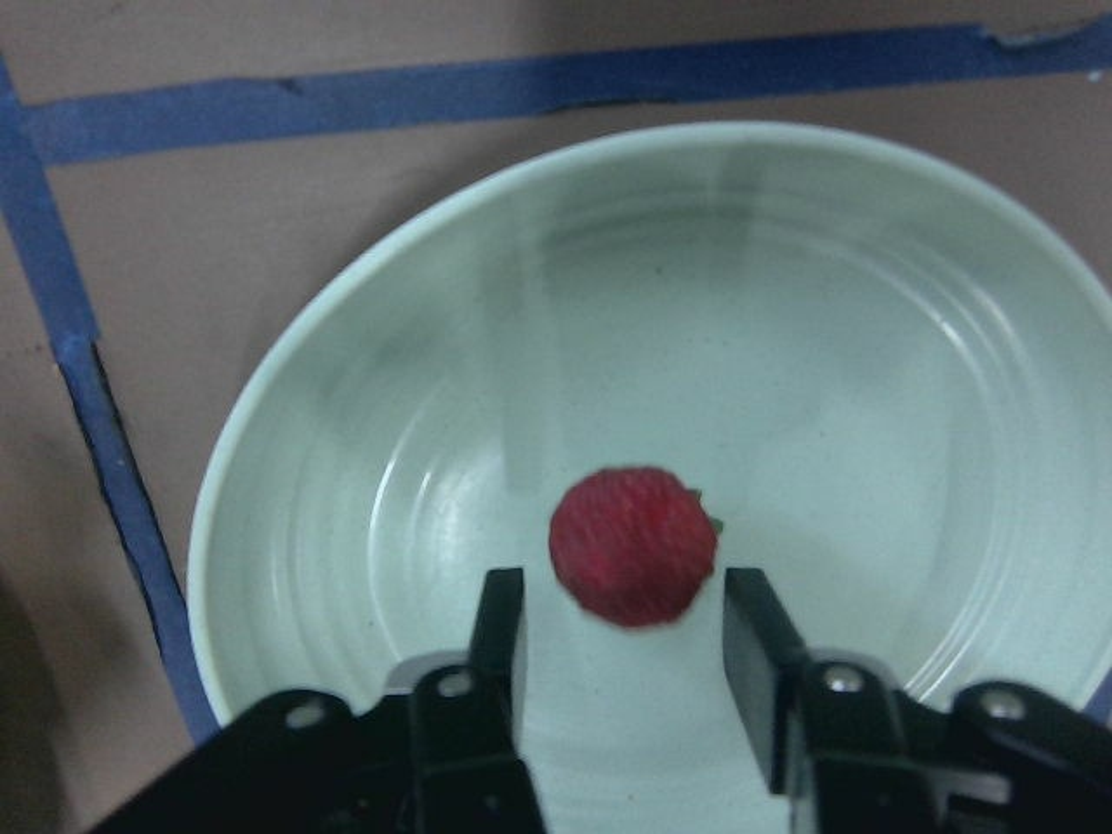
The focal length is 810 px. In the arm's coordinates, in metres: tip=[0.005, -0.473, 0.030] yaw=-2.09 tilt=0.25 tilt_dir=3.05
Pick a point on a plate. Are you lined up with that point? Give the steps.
Plate: pixel (796, 317)
Spot straight below the gripper: (627, 608)
Gap right in the image ≈ 0.035 m
Gap up in the image ≈ 0.052 m
Image right, in the arm's axes = (cos(yaw), sin(yaw)) = (cos(-2.09), sin(-2.09)) = (-0.496, -0.868)
Image up, in the arm's axes = (-sin(yaw), cos(yaw)) = (0.868, -0.496)
Move = gap right × image right + gap up × image up = 0.035 × (-0.496, -0.868) + 0.052 × (0.868, -0.496) = (0.028, -0.056) m
Target = tip + move = (0.005, -0.473) + (0.028, -0.056) = (0.033, -0.529) m
Length of the move = √(0.028² + (-0.056)²) = 0.063 m
Lined up (within 0.02 m)? 0.063 ≥ 0.02, so no
